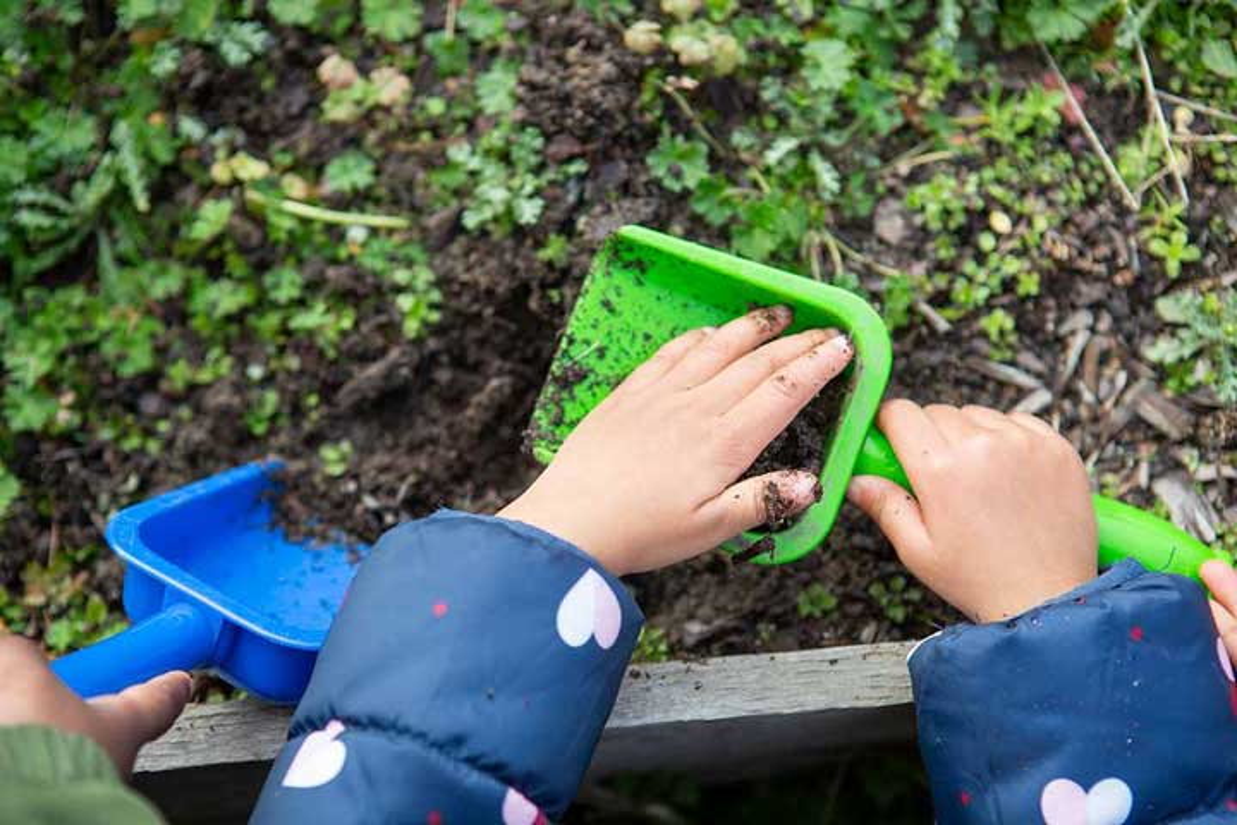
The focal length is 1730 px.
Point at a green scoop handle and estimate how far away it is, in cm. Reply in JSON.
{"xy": [1109, 514], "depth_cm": 60.9}
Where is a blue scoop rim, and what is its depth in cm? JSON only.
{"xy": [182, 578], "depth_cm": 61.1}
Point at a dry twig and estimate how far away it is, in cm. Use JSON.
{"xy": [1160, 121], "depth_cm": 70.9}
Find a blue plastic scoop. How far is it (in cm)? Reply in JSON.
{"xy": [217, 593], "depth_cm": 60.7}
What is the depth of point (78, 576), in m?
0.708
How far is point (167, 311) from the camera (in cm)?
72.4
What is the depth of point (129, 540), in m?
0.619
